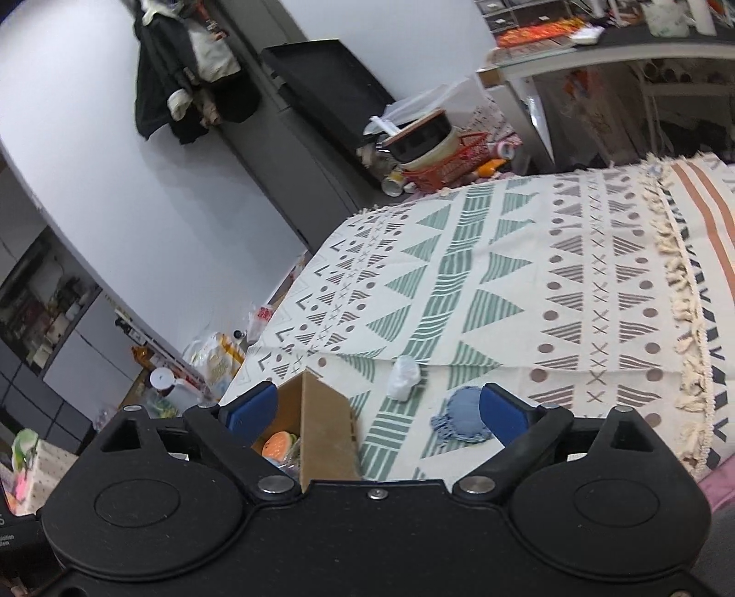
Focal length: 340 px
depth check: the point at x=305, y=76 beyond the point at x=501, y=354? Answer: Yes.
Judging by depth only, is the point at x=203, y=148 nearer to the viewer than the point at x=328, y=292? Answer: No.
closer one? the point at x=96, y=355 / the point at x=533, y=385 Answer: The point at x=533, y=385.
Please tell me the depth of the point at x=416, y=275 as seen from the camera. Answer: 21.9 in.
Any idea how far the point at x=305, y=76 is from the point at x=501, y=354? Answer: 33.0 in.
